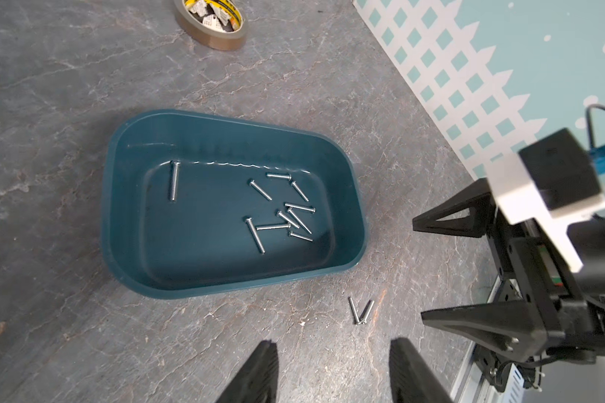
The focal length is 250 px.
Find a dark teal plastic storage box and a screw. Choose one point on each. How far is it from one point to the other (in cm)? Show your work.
Dark teal plastic storage box: pixel (180, 250), depth ≈ 25.0 cm
Screw: pixel (251, 182), depth ≈ 30.7 cm
Difference across the image ≈ 9.0 cm
Depth difference = 30.7 - 25.0 = 5.7 cm
Straight-line distance = √(difference across the image² + depth difference²) = √(9.0² + 5.7²) = 10.7 cm
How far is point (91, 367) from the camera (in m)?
0.196
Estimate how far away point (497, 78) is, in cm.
54.2
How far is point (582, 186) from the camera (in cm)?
13.2
